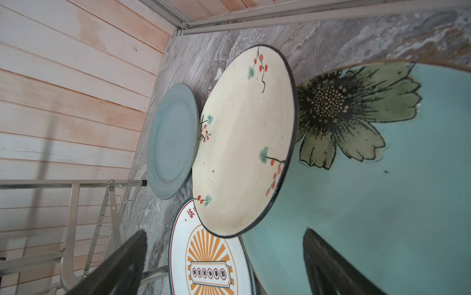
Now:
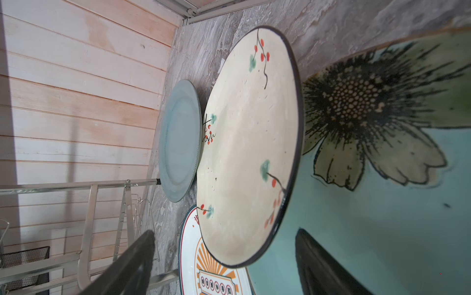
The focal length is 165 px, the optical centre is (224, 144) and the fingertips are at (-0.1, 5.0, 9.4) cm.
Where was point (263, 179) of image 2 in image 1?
[262, 162]
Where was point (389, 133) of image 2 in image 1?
[351, 127]
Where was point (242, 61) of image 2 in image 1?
[241, 71]
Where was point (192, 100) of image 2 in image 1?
[188, 102]
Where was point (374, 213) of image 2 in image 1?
[342, 183]
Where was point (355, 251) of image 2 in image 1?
[330, 214]
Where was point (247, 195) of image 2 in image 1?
[246, 178]
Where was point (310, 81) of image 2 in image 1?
[298, 88]
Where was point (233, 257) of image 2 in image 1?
[234, 228]
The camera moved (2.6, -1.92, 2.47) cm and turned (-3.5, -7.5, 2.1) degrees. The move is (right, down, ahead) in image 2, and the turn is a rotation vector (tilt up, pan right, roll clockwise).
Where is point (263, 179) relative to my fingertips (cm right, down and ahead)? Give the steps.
Match in image 1: (262, 162)
Lens distortion: small
Without the rotation = (262, 162) rotated by (3.5, 7.5, -2.1) degrees = (286, 151)
Parallax in y = 151 - 179 = -28 px
Pixels from centre = 151 - 144 = 7 px
Depth = (focal length × move down - pixels from centre × move ahead) / parallax = (165 × (-1.92) - 7 × 2.47) / (-28) = (-316.8 - 17.29) / (-28) = -334.09 / (-28) = 11.9 cm
Right of the camera = (x - centre x) × depth / focal length = (263 - 224) × 11.9 / 165 = 2.8 cm
Down from the camera = (y - centre y) × depth / focal length = (179 - 144) × 11.9 / 165 = 2.5 cm
Offset = (right, down, depth) - fingertips = (2.8, 2.5, 11.9) - (-0.1, 5.0, 9.4) = (2.9, -2.5, 2.5) cm
Would the fingertips close on that exact spot? no
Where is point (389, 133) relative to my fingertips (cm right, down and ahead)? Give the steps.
Match in image 1: (351, 127)
Lens distortion: small
Without the rotation = (351, 127) rotated by (3.5, 7.5, -2.1) degrees = (390, 108)
Parallax in y = 108 - 133 = -25 px
Pixels from centre = 108 - 144 = -36 px
Depth = (focal length × move down - pixels from centre × move ahead) / parallax = (165 × (-1.92) - (-36) × 2.47) / (-25) = (-316.8 - (-88.92)) / (-25) = -227.88 / (-25) = 9.1 cm
Right of the camera = (x - centre x) × depth / focal length = (389 - 224) × 9.1 / 165 = 9.1 cm
Down from the camera = (y - centre y) × depth / focal length = (133 - 144) × 9.1 / 165 = -0.6 cm
Offset = (right, down, depth) - fingertips = (9.1, -0.6, 9.1) - (-0.1, 5.0, 9.4) = (9.2, -5.6, -0.3) cm
Would the fingertips close on that exact spot? no
